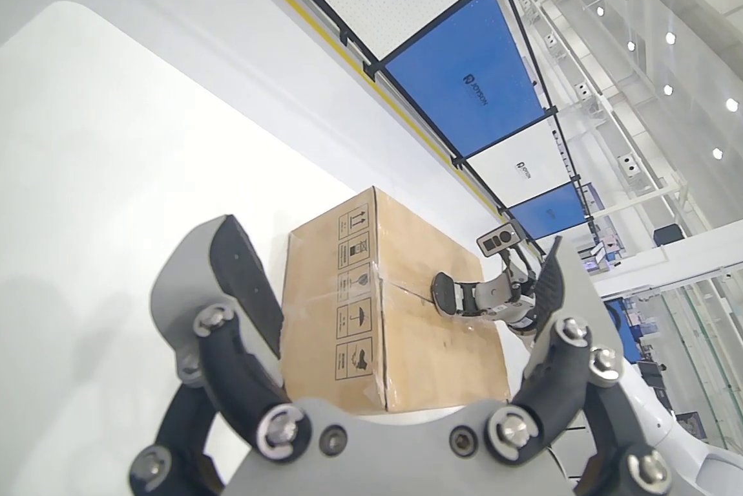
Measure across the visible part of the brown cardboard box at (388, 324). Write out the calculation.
Physical span ≈ 23.3 cm
Endpoints: (371, 188), (399, 411)
Apparent span = √((399 - 371)² + (411 - 188)²) = 225 px
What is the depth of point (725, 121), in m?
4.264
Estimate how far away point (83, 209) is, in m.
0.266
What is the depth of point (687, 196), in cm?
512.8
